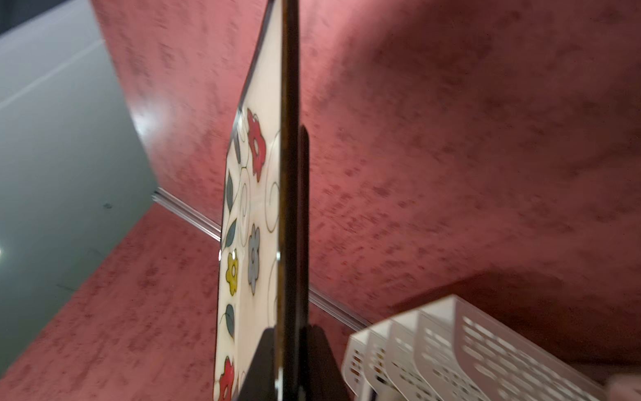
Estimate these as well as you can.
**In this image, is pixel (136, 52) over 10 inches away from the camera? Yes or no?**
Yes.

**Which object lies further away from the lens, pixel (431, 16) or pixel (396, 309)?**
pixel (396, 309)

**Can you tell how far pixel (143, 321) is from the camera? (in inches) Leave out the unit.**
28.5

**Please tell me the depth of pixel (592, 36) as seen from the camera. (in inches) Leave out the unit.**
8.1

